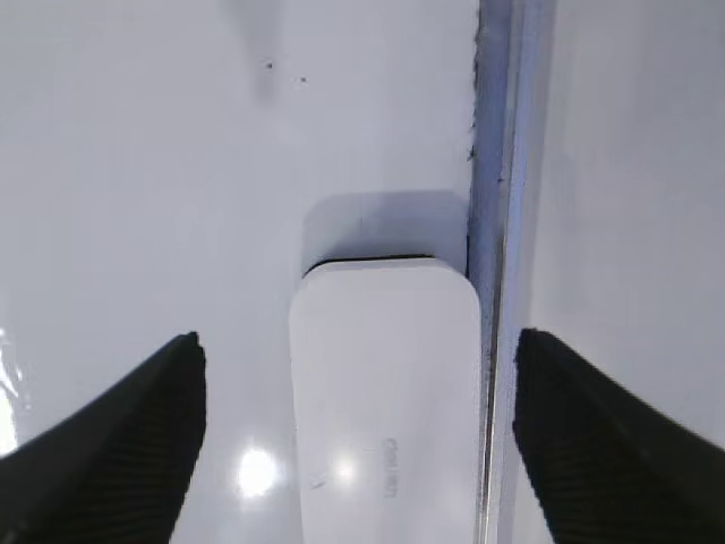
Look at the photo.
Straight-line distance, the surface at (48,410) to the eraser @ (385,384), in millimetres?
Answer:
Around 134 millimetres, point to point.
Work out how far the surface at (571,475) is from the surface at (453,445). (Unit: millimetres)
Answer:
~139 millimetres
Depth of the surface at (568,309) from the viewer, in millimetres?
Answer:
The depth is 226 millimetres.
